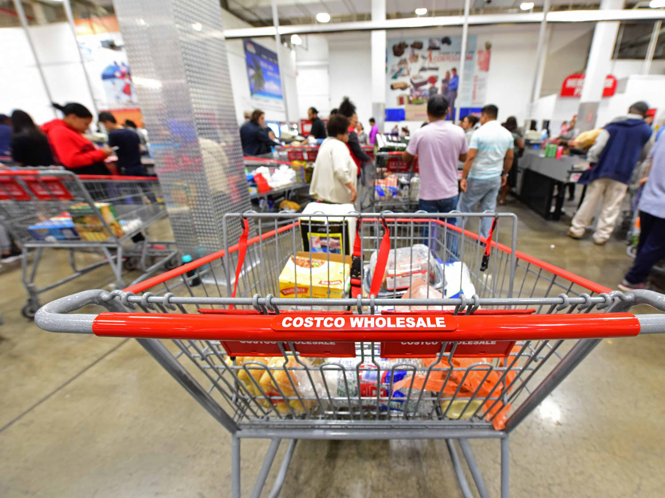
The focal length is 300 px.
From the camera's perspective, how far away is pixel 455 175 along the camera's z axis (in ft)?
9.53

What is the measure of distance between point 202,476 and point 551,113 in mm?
10572

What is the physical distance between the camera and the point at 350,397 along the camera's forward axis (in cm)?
108

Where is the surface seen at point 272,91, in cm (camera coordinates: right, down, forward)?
(-224, -588, 1101)

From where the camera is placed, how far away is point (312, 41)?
12234 mm

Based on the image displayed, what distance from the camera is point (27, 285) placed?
2.59 metres

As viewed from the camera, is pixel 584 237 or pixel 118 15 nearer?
pixel 118 15

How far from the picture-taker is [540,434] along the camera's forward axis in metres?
1.54

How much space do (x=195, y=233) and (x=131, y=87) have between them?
9.25m

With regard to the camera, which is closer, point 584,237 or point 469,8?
point 584,237

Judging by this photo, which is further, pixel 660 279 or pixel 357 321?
pixel 660 279

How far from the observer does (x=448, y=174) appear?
2863 millimetres

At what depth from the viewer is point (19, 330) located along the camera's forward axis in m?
2.53

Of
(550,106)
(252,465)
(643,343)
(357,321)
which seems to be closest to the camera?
(357,321)

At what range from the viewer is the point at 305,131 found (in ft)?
36.4

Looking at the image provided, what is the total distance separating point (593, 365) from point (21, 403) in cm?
366

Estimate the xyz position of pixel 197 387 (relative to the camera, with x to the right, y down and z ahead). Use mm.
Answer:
(-398, 411, 875)

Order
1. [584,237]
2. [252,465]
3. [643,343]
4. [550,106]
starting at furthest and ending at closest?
[550,106] > [584,237] > [643,343] > [252,465]

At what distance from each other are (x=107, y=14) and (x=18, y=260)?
901cm

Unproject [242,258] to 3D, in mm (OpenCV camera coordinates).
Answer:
(-329, 34, 1077)

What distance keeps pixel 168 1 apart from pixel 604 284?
4551 mm

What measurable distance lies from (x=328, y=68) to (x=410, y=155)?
437 inches

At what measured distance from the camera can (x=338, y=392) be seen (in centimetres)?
108
